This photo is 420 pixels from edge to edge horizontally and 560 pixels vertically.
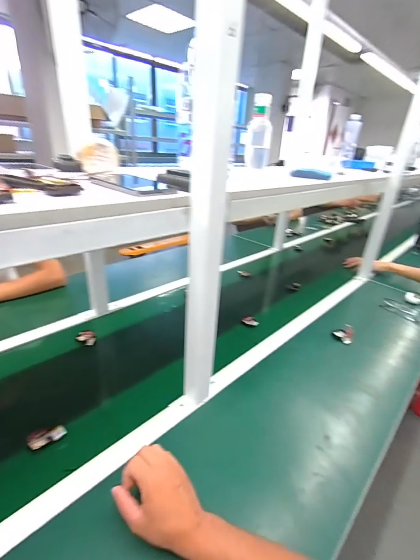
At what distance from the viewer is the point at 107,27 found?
74.52 inches

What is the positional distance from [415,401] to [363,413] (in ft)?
3.498

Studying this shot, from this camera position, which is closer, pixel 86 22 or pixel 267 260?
pixel 267 260

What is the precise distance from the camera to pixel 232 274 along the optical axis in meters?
1.370

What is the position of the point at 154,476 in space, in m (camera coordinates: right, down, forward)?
(-0.074, 0.262, 0.377)

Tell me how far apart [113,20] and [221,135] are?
2217 mm

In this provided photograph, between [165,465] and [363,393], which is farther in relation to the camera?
[363,393]

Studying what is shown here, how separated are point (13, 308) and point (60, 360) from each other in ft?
1.177

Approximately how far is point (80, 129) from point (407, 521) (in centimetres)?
130.4

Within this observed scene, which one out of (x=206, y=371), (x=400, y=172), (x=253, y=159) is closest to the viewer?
(x=206, y=371)

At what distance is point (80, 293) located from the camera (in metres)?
0.999

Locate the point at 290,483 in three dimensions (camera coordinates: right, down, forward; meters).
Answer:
(0.134, 0.339, 0.471)

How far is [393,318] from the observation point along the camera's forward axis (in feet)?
2.996

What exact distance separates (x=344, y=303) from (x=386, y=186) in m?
0.444

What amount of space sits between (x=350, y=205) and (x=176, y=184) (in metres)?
2.191

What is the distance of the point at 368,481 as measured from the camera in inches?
18.04

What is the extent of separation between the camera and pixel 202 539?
1.127ft

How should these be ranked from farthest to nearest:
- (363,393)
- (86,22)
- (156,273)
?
(86,22) → (156,273) → (363,393)

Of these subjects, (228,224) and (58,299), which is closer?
(58,299)

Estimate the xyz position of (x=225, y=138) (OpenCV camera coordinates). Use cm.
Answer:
(2.0, -18.8, 37.6)

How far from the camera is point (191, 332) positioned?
1.709 ft

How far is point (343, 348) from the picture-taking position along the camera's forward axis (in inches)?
30.58

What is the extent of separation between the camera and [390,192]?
1017 millimetres
